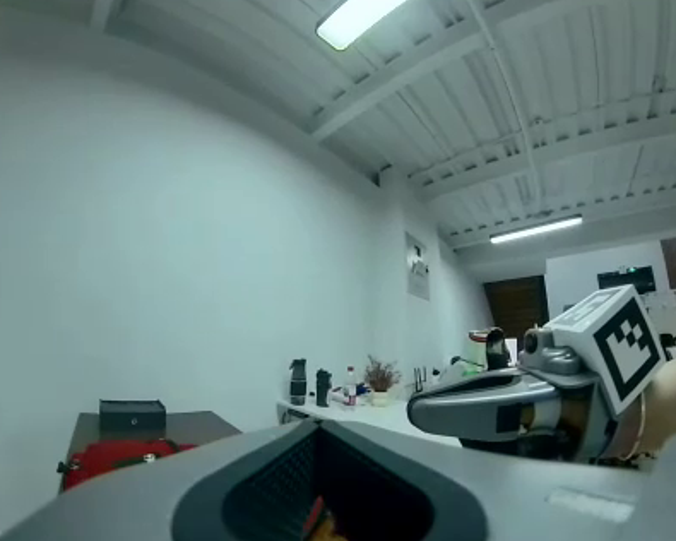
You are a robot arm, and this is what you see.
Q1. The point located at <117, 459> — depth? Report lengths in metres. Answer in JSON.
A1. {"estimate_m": 0.27}

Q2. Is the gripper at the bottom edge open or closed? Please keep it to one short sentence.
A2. I can't tell for sure from this view.

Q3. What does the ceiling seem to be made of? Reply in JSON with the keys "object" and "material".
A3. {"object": "ceiling", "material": "metal"}

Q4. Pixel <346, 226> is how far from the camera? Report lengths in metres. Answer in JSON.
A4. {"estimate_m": 2.12}

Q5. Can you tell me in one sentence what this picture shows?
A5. A wide-angle view of a white-walled room with a metal-beamed ceiling, showing a dark gripper at the bottom, a cube with black-and-white patterns on a grey device at the right, and tables with various items in the background.

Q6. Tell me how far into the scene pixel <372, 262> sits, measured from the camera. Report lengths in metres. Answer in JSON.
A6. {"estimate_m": 2.31}

